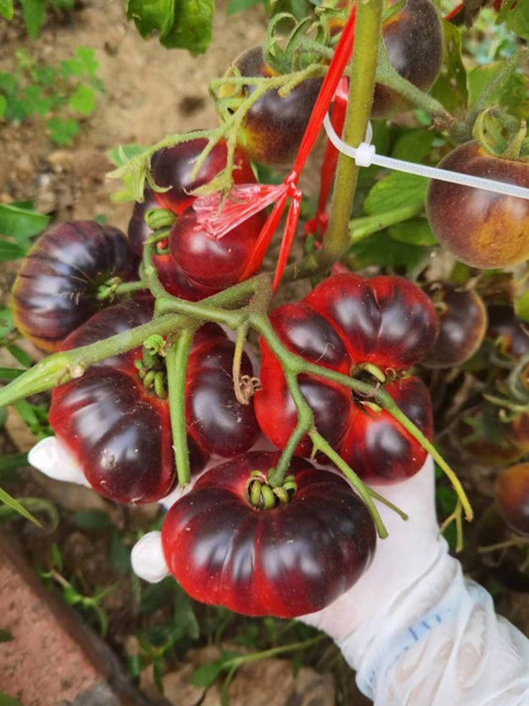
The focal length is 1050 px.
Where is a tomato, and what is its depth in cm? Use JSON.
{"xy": [267, 539], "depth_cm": 41.2}
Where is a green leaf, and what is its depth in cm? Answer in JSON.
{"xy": [452, 71], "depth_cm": 51.0}
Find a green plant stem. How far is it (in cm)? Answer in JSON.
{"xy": [180, 400], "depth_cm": 40.7}
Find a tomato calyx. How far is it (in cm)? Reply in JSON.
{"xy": [268, 492], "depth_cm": 42.0}
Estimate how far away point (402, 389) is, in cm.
46.2
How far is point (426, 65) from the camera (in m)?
0.444
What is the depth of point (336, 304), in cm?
44.3
